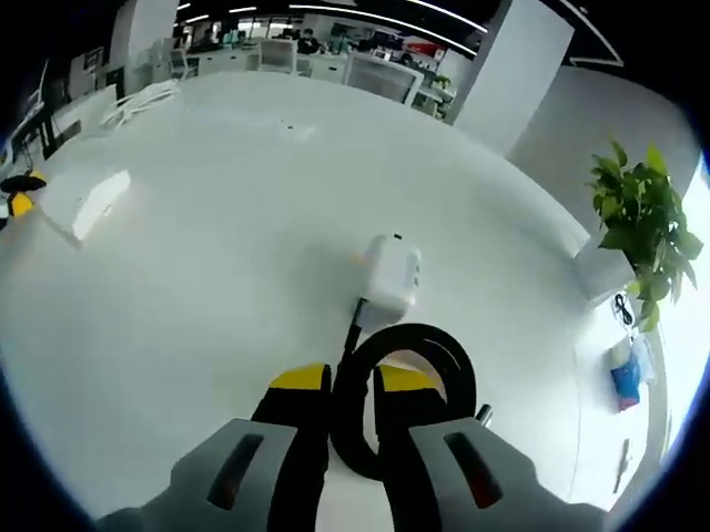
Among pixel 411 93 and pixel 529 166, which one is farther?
pixel 529 166

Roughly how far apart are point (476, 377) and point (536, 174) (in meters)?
3.014

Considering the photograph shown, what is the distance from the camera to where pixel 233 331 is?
132 mm

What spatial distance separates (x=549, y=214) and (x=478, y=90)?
206.0 cm

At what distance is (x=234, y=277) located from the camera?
0.157m

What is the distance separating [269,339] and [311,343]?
1.07 inches

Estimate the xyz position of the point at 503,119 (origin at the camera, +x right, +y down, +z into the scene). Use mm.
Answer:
(1540, -1513, 1710)

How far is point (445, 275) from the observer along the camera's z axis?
8.35 inches

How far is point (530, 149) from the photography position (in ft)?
6.849

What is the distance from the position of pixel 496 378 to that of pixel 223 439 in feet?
0.645

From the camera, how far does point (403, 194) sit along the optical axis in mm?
278

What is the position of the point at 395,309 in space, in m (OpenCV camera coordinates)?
(0.024, 0.026, 0.135)

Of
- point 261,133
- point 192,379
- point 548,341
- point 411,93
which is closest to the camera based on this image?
point 192,379

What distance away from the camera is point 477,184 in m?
0.387

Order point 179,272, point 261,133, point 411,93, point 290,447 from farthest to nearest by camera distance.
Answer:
point 411,93 > point 261,133 > point 179,272 > point 290,447

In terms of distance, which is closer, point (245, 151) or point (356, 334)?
point (356, 334)

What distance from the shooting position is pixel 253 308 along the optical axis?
5.81 inches

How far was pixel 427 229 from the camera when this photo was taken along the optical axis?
0.248m

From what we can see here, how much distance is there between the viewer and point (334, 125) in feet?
1.192

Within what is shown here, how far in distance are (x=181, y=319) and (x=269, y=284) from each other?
7.0 centimetres

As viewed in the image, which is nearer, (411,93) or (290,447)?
(290,447)

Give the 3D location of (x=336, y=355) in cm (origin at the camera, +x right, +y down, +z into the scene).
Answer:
(-1.1, 5.7, 14.1)

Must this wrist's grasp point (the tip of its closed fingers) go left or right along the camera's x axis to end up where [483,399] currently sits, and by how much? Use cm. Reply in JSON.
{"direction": "right", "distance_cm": 8.9}

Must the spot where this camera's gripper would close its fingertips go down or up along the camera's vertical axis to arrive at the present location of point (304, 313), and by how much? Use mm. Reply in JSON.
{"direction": "up", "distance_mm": 23}

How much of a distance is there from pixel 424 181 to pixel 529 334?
0.250 meters

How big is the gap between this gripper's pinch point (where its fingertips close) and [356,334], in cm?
2.6

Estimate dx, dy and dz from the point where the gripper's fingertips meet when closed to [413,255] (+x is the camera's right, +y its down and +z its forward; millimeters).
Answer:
(27, -62, 23)
